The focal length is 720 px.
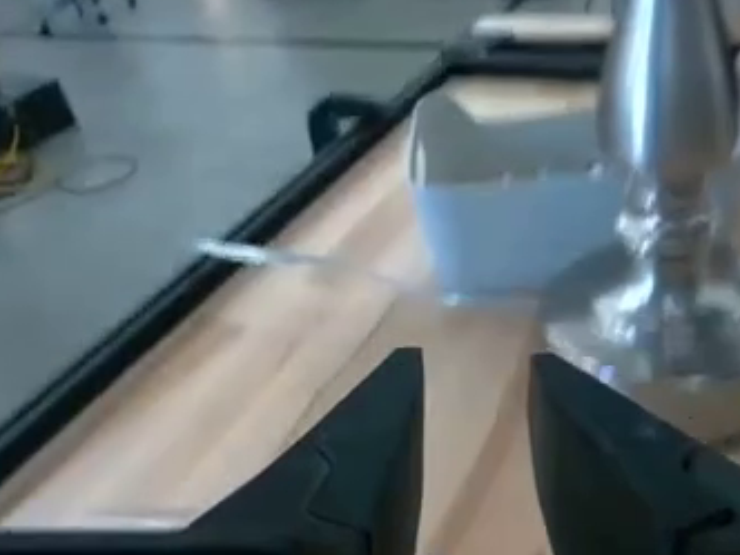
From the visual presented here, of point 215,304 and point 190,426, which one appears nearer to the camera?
point 190,426

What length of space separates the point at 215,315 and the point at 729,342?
0.320m

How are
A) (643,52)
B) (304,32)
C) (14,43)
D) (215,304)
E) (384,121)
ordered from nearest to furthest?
1. (643,52)
2. (215,304)
3. (384,121)
4. (304,32)
5. (14,43)

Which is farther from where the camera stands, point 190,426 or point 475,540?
point 190,426

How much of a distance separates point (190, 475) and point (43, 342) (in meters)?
1.896

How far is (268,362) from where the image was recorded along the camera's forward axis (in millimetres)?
446

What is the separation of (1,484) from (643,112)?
0.381 meters

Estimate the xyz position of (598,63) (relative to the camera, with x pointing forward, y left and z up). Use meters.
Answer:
(0.704, -0.229, 0.214)

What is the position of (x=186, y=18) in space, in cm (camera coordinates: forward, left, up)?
(464.6, 117.3, 166.0)

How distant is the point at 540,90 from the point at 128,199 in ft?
7.548

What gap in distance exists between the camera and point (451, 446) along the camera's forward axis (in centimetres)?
36.3

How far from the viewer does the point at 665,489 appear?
6.4cm

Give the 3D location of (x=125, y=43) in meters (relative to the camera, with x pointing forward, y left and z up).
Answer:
(4.444, 1.484, 1.431)

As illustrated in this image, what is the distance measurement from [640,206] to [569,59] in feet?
1.569

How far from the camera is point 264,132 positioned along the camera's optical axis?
3035 millimetres

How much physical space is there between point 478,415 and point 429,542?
7.6 centimetres

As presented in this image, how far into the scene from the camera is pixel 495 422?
369mm

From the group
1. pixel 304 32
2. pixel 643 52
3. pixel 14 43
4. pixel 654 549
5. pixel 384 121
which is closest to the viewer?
pixel 654 549

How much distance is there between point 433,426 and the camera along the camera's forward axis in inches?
14.80

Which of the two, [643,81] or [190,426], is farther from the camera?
[190,426]

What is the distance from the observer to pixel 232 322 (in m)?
0.483

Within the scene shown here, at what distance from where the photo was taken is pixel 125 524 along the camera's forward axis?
1.210 ft

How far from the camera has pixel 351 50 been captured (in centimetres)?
370.6
